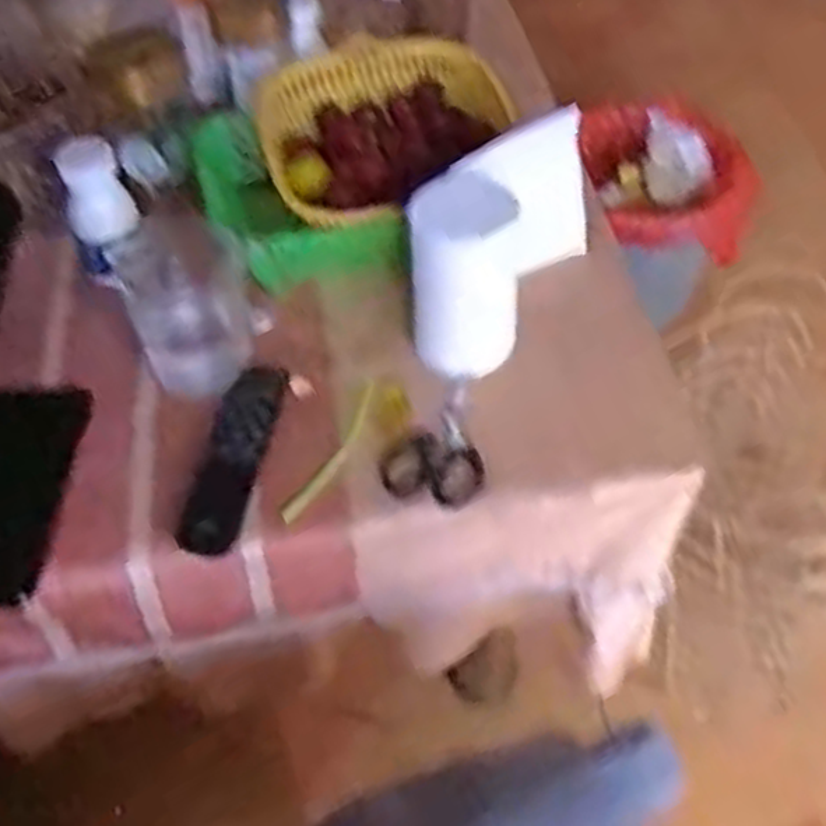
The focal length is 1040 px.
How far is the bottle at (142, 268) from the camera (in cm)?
76.3
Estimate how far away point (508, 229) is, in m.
0.732
